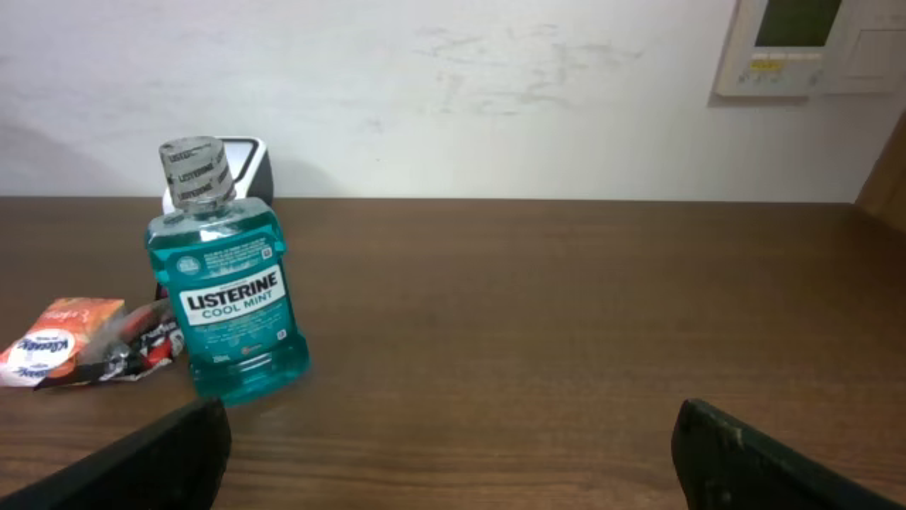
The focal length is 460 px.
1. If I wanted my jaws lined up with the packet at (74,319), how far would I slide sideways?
Left: 10.4 inches.
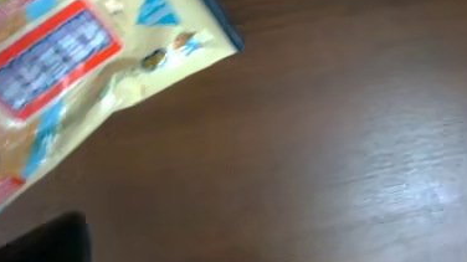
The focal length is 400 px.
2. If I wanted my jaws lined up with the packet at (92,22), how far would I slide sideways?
Left: 5.0 inches.
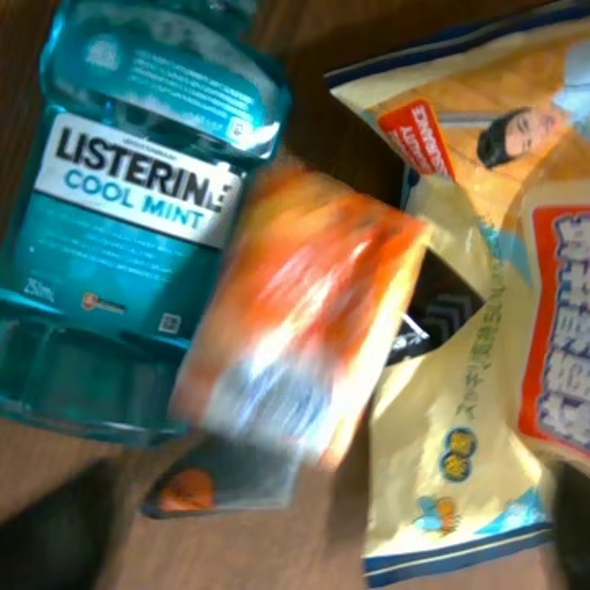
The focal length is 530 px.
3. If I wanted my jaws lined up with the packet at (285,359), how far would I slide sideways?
Left: 0.5 inches.
